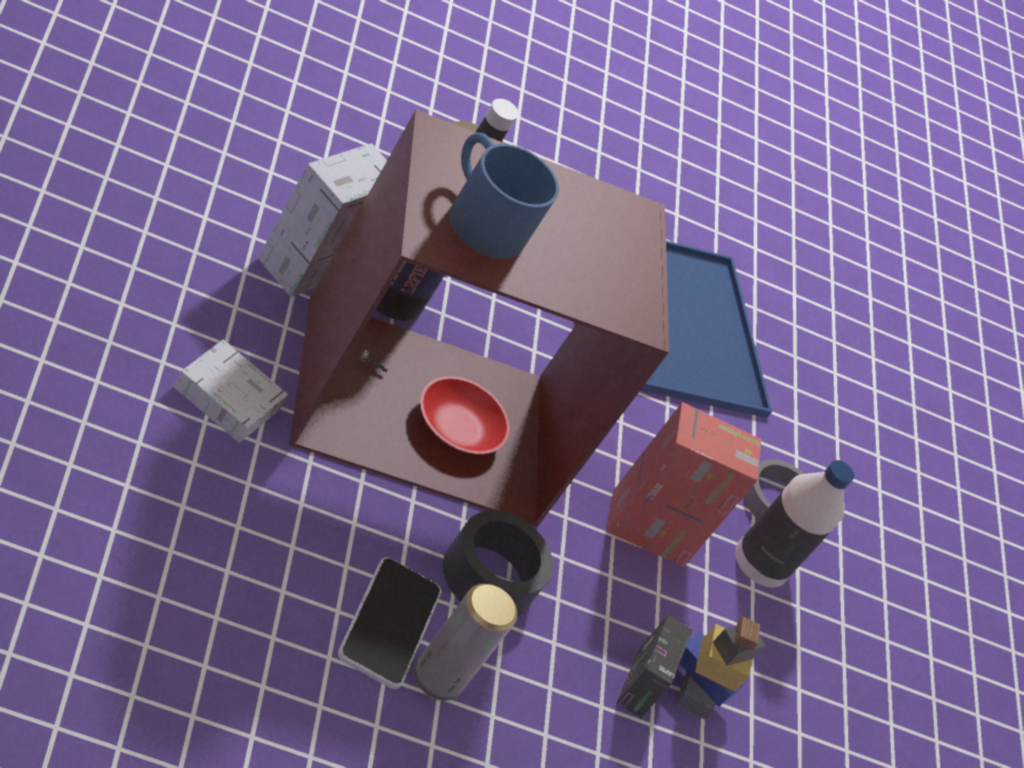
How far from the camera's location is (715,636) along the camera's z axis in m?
2.207

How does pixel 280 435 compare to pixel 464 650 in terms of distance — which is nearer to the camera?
pixel 464 650

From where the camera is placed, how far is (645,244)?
2204mm

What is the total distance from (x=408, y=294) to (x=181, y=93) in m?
0.380

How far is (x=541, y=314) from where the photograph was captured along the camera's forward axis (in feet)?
8.308

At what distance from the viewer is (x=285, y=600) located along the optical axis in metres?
2.091

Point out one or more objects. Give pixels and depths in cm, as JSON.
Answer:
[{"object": "mug", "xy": [501, 198], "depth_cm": 203.3}, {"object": "phone", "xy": [390, 623], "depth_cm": 211.9}]

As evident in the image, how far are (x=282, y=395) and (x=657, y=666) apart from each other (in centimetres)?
47.7

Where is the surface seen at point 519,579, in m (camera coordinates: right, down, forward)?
(0.008, 0.205, 2.245)

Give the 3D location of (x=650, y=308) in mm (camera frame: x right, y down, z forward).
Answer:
(138, -75, 2141)

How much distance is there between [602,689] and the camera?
2.197 meters

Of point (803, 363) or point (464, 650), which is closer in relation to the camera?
point (464, 650)

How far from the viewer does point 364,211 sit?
88.65 inches

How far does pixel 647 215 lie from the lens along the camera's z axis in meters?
2.237

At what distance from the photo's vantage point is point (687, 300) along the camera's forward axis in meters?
2.667

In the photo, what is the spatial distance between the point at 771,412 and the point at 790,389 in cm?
7.6

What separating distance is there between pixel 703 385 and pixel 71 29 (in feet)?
2.801

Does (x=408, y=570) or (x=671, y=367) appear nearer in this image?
(x=408, y=570)
